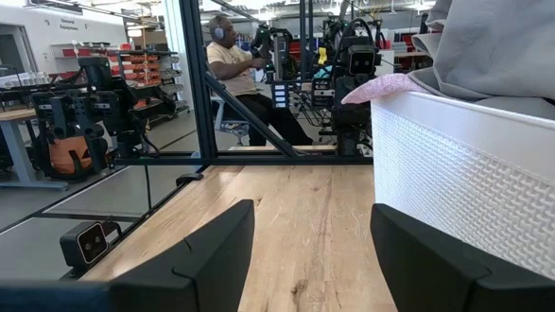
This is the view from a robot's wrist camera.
What is the full left/right, up/down, forward/back move of the jaws toward the pink garment at (x=388, y=84) in cm?
right: 8.0cm, up: 3.4cm and forward: 17.3cm
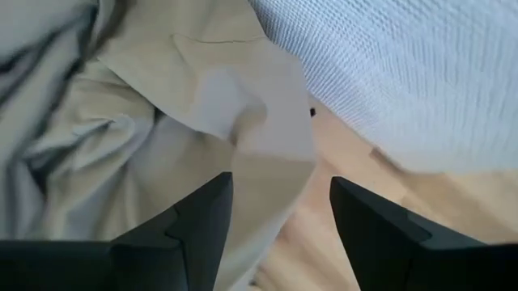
What is the full left/right, up/down, forward/back move of the jaws toward the garment at (x=180, y=107) in cm?
left: 6.3cm, up: 1.8cm and forward: 7.6cm
